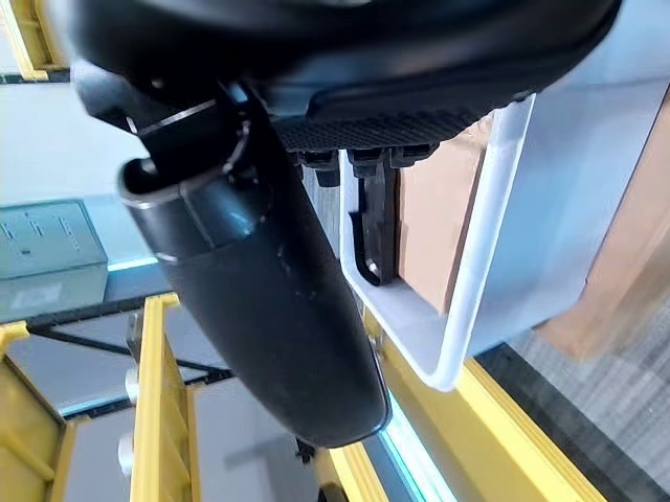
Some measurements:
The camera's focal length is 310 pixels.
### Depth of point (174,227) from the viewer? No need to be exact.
6 cm

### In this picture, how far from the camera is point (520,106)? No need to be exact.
32 cm

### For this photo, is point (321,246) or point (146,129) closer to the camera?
point (146,129)

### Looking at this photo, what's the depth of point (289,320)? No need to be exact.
7 cm

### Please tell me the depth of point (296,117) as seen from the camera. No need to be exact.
6 cm

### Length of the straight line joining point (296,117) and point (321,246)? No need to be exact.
3 cm

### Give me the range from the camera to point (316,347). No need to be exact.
7 cm

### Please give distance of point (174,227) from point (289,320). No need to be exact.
3 cm

